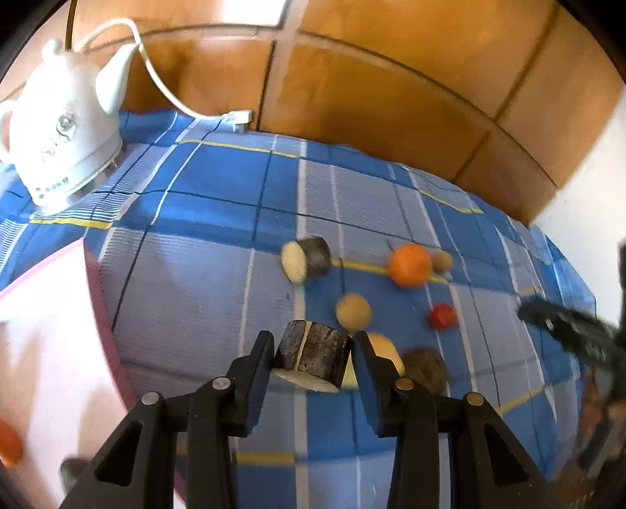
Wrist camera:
How far off is the surface at (133, 238) from the surface at (248, 329)?
127 mm
How far off is the surface at (230, 383) from the surface at (125, 330)?
114 mm
How far off is the surface at (315, 146) from the surface at (111, 355)?
335 mm
Looking at this photo, is the surface at (216, 226) or the surface at (230, 383) farther from where the picture was taken?
The surface at (216, 226)
Relative to the surface at (111, 355), how far back does the surface at (125, 330) sit?
28 mm
Quick sanity check: the surface at (315, 146) more than 400 mm out from the camera?
No
Find the distance between the surface at (133, 238) and the camera.
164 mm
Say the depth of the surface at (248, 329).
155 mm
